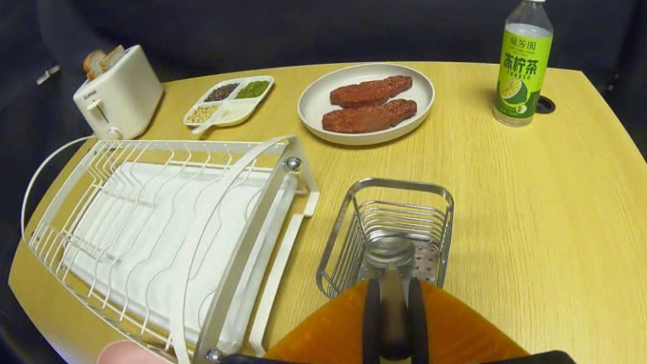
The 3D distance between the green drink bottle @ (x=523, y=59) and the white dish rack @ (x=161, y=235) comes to 0.479 metres.
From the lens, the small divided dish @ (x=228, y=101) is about 0.501 metres away.
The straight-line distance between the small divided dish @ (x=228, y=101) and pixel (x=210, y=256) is 0.314 metres.
